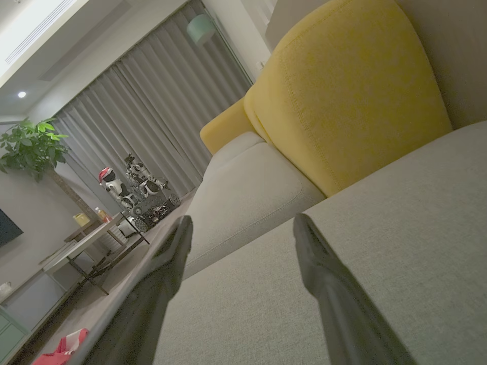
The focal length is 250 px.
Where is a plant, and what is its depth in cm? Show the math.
Location: (31, 144)
Edges: (2, 171), (56, 131)
Size in the image = sqrt((56 - 2)^2 + (171 - 131)^2) = 67 px
Physical size ≈ 77.1 cm
Depth = focal length * physical size / size in the image = 250 * 77.1 / 67 = 287.7 cm
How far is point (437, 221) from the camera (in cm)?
26.9
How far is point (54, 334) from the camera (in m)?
2.063
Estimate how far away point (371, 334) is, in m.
0.060
